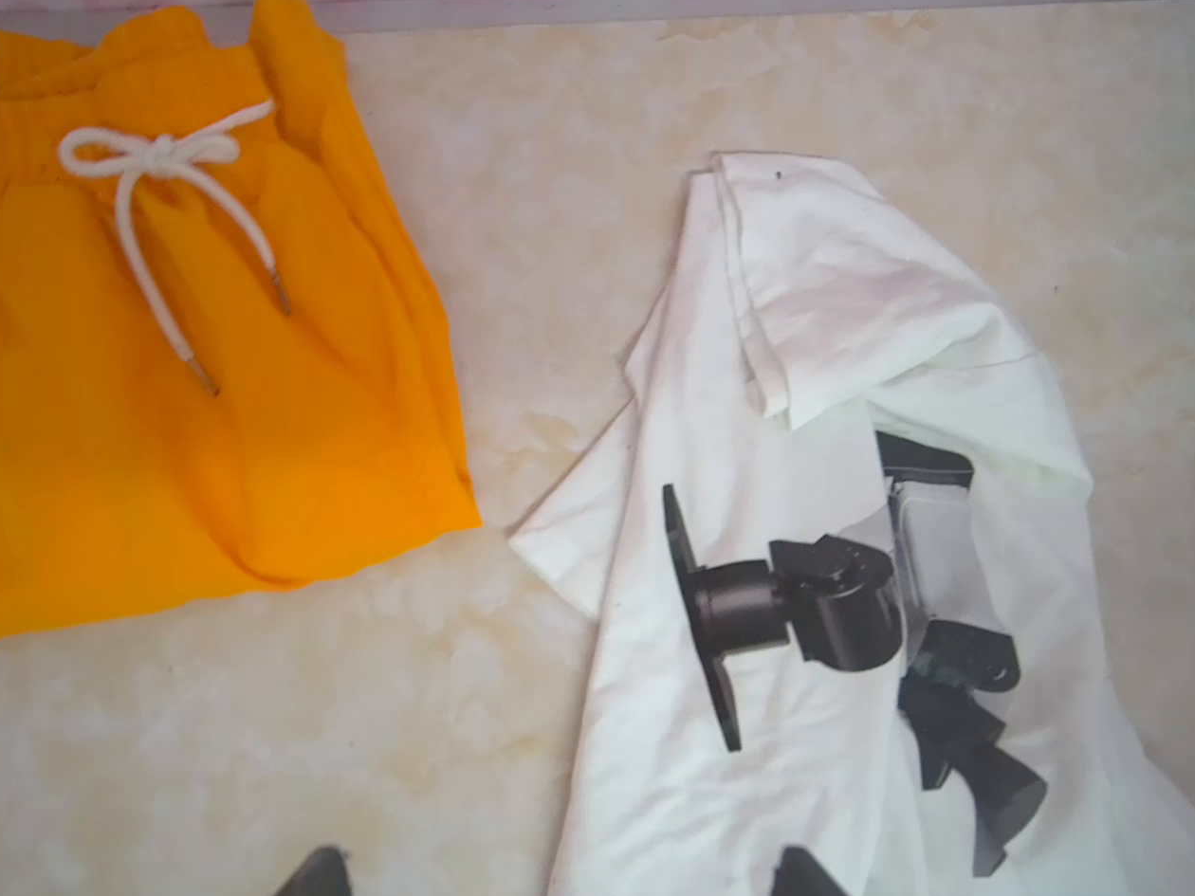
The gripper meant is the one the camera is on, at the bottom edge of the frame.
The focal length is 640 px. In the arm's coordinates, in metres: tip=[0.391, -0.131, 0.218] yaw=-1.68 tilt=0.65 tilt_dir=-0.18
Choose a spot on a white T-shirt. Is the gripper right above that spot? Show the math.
White T-shirt: pixel (803, 642)
Spot straight below the gripper: (530, 722)
Offset right in the picture ≈ 0.125 m
Offset up in the picture ≈ 0.034 m
Picture right, in the arm's axes = (cos(yaw), sin(yaw)) = (cos(-1.68), sin(-1.68)) = (-0.109, -0.994)
Picture up, in the arm's axes = (-sin(yaw), cos(yaw)) = (0.994, -0.109)
Move = offset right × picture right + offset up × picture up = 0.125 × (-0.109, -0.994) + 0.034 × (0.994, -0.109) = (0.020, -0.128) m
New position = tip + move = (0.391, -0.131) + (0.020, -0.128) = (0.411, -0.259) m
Distance to move = √(0.020² + (-0.128)²) = 0.130 m
Lined up (within 0.02 m)? 0.130 ≥ 0.02, so no
